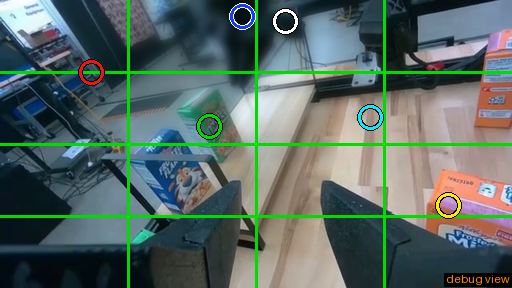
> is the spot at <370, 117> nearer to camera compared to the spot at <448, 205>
no
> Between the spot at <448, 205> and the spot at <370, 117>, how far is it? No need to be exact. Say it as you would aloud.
thirty-four centimetres
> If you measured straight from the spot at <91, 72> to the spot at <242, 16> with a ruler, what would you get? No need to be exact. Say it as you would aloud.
five hundred thirty-eight centimetres
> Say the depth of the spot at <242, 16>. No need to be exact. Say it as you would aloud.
thirty-four centimetres
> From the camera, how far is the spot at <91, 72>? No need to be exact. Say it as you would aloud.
four hundred sixty-five centimetres
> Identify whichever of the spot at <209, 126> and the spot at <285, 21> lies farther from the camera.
the spot at <209, 126>
